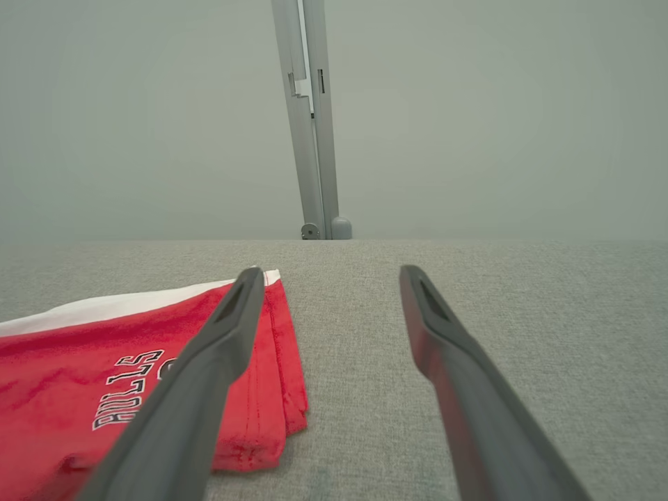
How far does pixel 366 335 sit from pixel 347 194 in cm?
44.2

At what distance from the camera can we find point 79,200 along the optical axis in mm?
717

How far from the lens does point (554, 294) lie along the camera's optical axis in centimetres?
25.9

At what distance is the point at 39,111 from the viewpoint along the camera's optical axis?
62.0 cm

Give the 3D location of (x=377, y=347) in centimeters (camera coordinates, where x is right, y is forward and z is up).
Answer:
(2.8, 22.1, -6.2)

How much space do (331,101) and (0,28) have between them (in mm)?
601

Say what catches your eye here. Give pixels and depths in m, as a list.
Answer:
- bare aluminium post [305,119]: 0.572 m

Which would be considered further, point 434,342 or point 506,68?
point 506,68

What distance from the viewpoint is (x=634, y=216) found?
574mm

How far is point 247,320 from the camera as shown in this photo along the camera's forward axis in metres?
0.09

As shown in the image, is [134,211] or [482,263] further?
[134,211]

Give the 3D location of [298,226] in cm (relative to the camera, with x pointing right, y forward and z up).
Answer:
(-6.9, 67.5, 4.6)

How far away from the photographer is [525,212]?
0.60 m

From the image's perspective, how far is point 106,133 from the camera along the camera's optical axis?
0.63 m

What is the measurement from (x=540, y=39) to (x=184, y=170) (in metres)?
0.61

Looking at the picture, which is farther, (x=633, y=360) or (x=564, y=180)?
(x=564, y=180)

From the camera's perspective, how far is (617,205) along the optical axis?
0.57m

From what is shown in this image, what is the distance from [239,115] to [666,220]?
729mm
